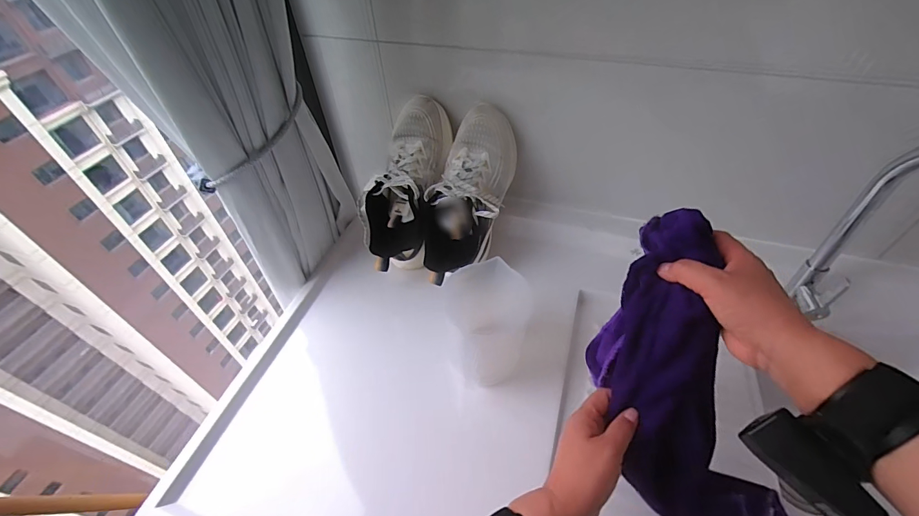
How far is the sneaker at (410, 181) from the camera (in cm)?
65.5
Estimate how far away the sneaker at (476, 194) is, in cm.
63.8
